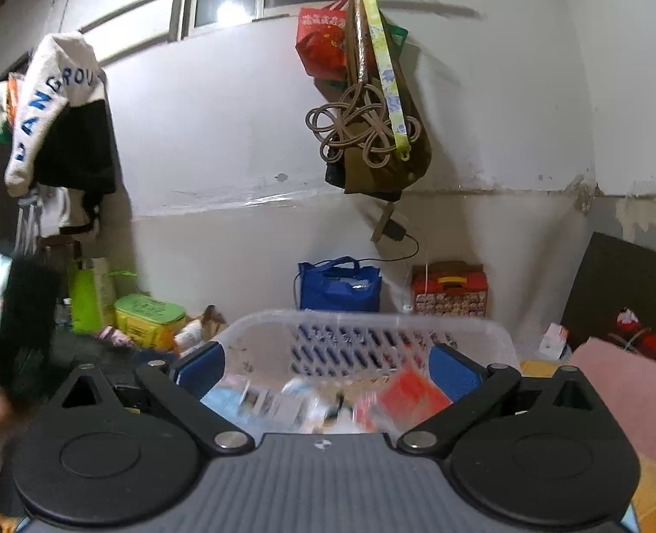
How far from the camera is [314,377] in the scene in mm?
359

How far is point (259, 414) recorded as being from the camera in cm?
28.0

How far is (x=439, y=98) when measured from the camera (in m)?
0.906

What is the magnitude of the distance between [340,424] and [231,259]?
942 mm

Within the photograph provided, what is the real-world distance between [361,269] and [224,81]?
79.9 cm

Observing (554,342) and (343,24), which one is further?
(554,342)

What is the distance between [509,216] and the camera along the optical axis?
38.20 inches

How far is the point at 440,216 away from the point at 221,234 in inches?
28.85

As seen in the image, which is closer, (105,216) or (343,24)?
(343,24)

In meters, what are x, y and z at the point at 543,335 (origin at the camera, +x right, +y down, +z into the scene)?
(0.852, 0.271, 1.050)

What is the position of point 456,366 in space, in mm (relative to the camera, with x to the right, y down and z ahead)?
(46, 35, 104)

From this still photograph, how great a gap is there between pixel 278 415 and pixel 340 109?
2.388 ft

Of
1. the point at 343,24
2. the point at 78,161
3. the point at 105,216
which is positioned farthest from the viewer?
the point at 105,216

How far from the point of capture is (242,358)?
0.338 meters

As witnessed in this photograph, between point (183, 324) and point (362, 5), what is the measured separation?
117.4 centimetres

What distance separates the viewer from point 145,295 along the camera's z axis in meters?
1.156

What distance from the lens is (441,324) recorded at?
0.306 metres

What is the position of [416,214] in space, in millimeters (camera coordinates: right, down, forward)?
(285, -167, 1000)

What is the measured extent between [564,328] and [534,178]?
568 mm

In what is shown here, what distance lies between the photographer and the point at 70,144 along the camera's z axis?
793mm

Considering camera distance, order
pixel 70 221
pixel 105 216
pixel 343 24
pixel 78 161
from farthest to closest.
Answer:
pixel 105 216
pixel 70 221
pixel 78 161
pixel 343 24

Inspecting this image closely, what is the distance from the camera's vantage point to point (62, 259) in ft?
3.554

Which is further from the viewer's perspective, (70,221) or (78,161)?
(70,221)
